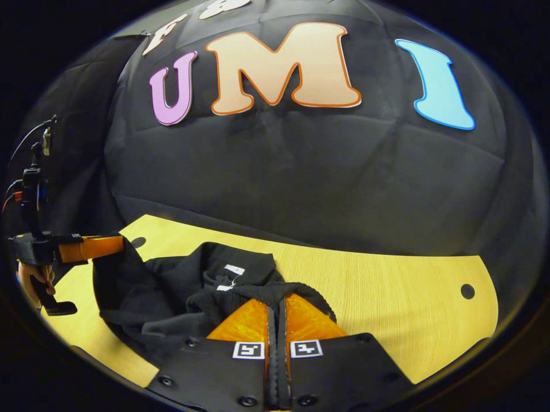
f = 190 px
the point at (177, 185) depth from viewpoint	0.574 m.
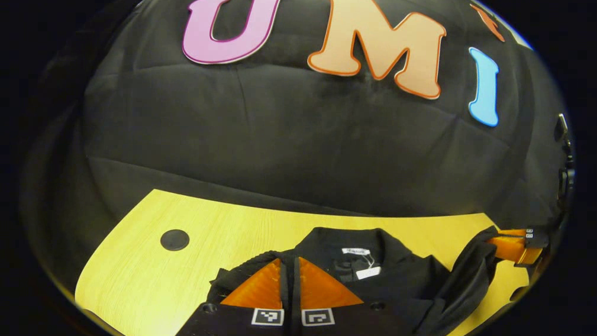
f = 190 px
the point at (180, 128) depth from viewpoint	0.385 m.
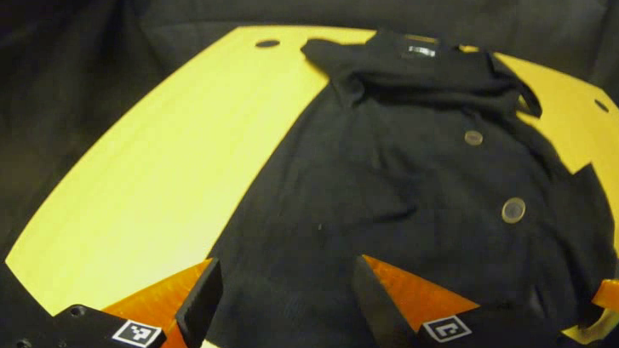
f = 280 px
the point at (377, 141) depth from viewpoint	0.264 m.
